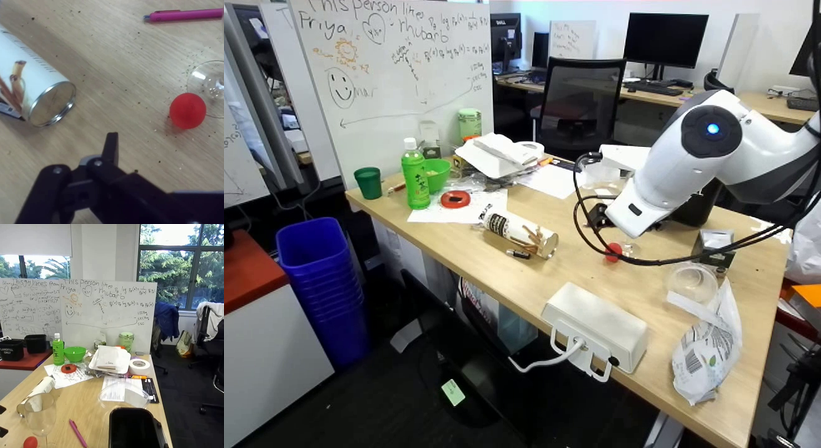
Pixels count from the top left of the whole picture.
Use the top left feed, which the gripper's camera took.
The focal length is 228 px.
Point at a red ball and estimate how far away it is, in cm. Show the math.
Pixel: (187, 111)
Opposite edges: (169, 111), (206, 111)
Size in the image = 206 - 169 = 37 px
True size ~ 4.2 cm
Distance = focal length * true size / size in the image = 228 * 4.2 / 37 = 25.9 cm
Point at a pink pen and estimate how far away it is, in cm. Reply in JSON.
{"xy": [189, 15], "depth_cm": 33.3}
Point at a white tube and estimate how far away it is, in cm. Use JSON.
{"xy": [9, 59], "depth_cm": 26.8}
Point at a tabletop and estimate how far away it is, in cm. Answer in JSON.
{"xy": [114, 84], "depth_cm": 31.8}
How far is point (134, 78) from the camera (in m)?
0.319
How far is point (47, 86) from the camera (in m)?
0.256
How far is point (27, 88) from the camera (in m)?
0.256
